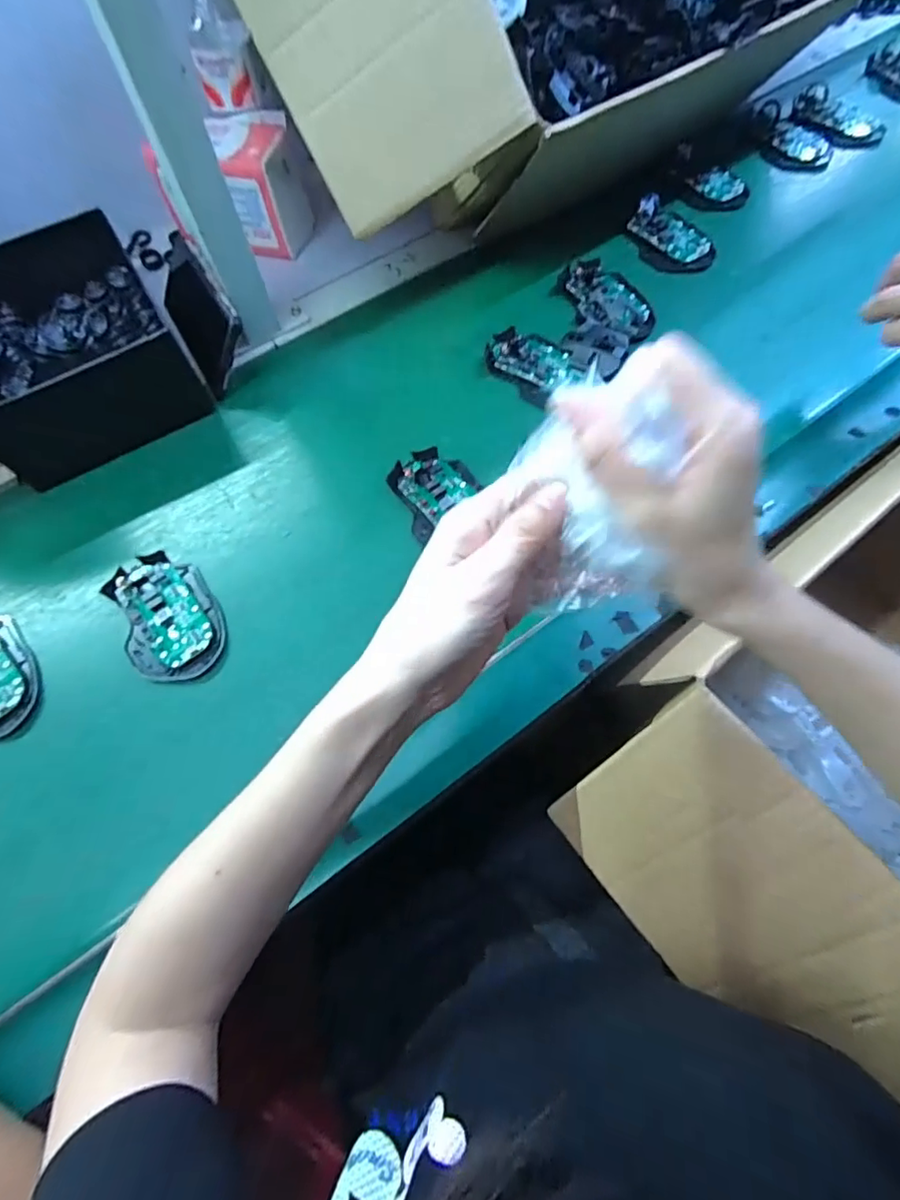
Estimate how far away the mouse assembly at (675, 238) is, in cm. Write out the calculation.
Edge pixels: (636, 209), (708, 267)
Actual size ≈ 10.1 cm
Size in the image = √((708 − 636)² + (267 − 209)²) = 92 px
Focal length ≈ 540 px
Distance from the camera = focal length × actual size ÷ size in the image = 540 × 10.1 ÷ 92 = 59.3 cm
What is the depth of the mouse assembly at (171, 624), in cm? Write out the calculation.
Edge pixels: (137, 557), (198, 680)
Actual size ≈ 10.9 cm
Size in the image = √((198 − 137)² + (680 − 557)²) = 137 px
Distance from the camera = focal length × actual size ÷ size in the image = 540 × 10.9 ÷ 137 = 43.0 cm
